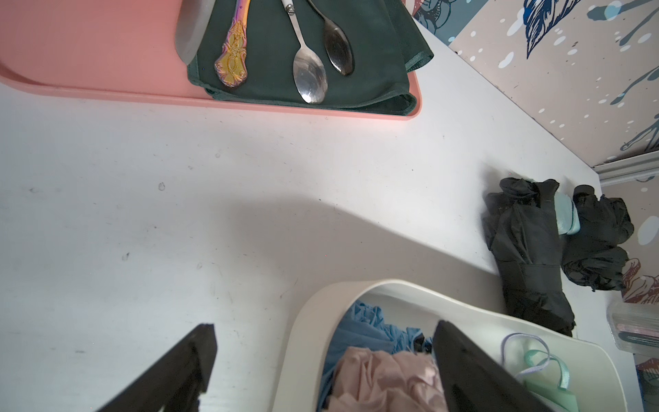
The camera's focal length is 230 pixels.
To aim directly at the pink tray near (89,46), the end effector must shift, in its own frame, up.
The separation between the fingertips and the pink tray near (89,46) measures 24 centimetres.
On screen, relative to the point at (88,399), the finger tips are higher.
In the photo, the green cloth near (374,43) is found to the right of the gripper.
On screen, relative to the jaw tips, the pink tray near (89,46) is higher.
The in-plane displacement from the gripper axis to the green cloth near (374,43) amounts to 6 centimetres right and 12 centimetres up.
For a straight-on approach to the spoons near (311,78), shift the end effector 1 centimetre left and 9 centimetres up.
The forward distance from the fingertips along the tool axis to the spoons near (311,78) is 20 centimetres.
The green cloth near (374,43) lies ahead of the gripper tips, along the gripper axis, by 26 centimetres.
